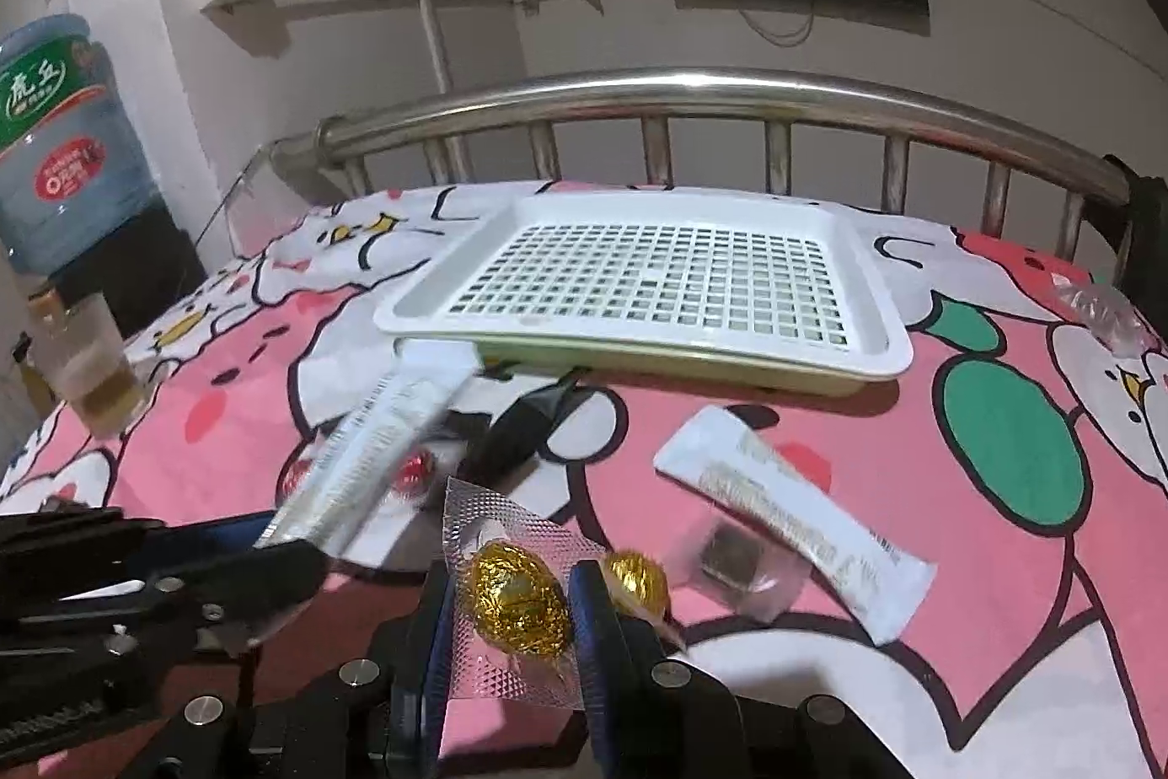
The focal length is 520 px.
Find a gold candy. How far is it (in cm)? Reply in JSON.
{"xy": [519, 607], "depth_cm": 11.0}
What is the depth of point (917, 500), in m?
0.179
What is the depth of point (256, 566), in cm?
12.6
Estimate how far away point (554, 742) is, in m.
0.148
